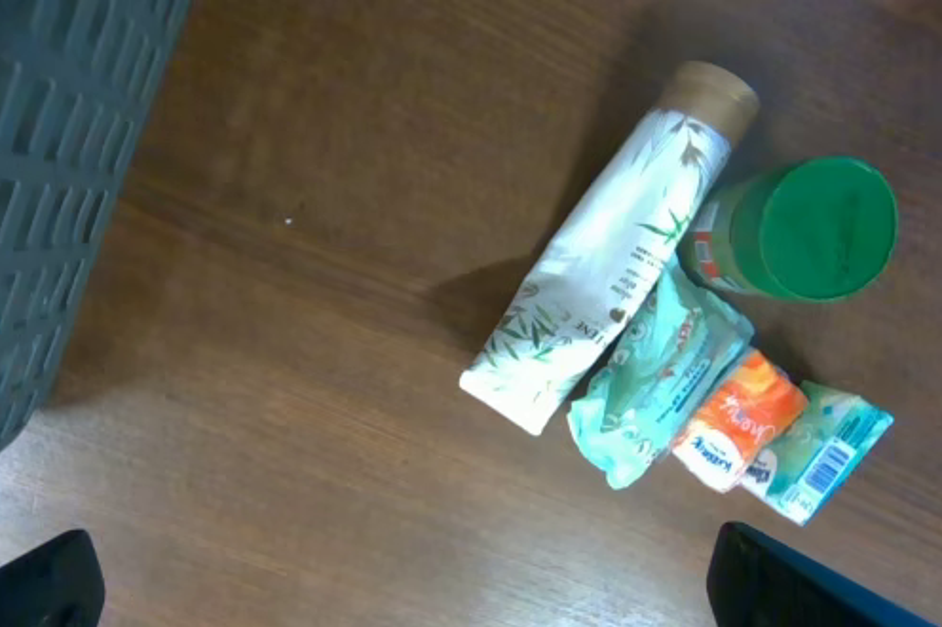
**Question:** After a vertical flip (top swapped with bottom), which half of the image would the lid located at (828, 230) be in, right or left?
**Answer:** right

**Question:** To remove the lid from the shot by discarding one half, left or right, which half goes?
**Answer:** right

